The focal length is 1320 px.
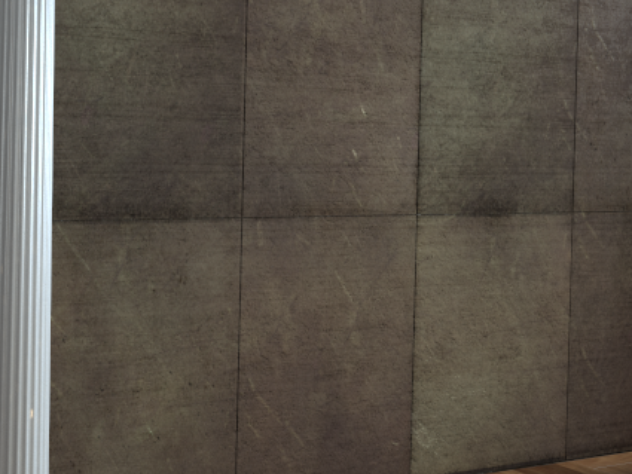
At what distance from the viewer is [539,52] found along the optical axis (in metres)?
5.08

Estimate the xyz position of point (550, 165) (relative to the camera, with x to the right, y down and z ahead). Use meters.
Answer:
(0.93, -0.28, 5.16)

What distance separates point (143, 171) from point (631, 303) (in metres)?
2.23

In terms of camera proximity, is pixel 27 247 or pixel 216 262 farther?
pixel 216 262

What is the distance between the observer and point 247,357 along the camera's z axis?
4554 millimetres

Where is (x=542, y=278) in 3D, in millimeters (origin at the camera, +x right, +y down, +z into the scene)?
(891, 164, 5175)

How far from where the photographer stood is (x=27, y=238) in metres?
3.82

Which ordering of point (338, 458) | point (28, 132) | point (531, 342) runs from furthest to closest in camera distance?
point (531, 342), point (338, 458), point (28, 132)

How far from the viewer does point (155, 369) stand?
14.4 feet

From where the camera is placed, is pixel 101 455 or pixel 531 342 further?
pixel 531 342

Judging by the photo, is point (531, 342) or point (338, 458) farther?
point (531, 342)

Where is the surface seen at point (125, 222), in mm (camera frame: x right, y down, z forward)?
(-611, -50, 4292)

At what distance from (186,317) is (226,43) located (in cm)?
92

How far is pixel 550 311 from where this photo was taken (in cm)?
521

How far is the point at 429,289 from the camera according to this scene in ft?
16.1

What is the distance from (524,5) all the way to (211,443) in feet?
6.65

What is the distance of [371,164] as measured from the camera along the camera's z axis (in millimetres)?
4735

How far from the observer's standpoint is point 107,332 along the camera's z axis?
429 centimetres

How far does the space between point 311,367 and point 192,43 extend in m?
1.21

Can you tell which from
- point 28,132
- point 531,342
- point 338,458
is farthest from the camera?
point 531,342

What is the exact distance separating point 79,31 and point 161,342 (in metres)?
1.04

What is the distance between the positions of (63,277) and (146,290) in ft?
0.94

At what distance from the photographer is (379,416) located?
4.85 metres
